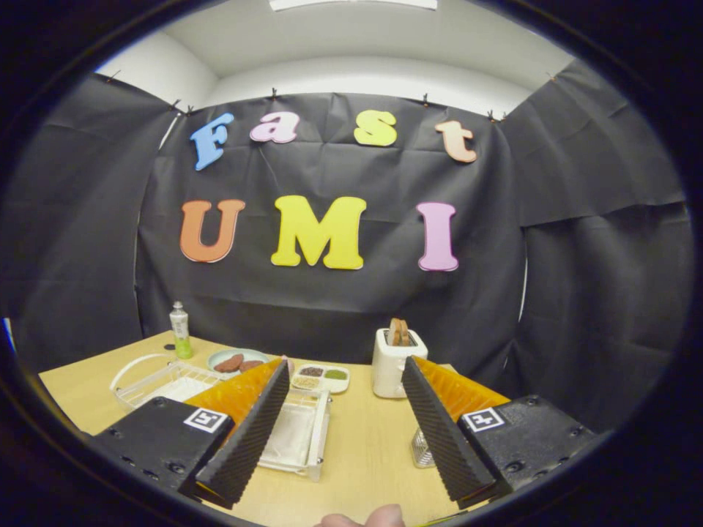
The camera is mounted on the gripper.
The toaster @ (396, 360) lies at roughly 51 centimeters from the camera.
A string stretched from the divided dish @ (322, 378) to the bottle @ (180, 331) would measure 48 centimeters.
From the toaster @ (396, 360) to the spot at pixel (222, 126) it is 135 centimeters.
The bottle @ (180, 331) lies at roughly 57 centimeters from the camera.
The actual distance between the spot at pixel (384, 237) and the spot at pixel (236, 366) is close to 74 centimeters.
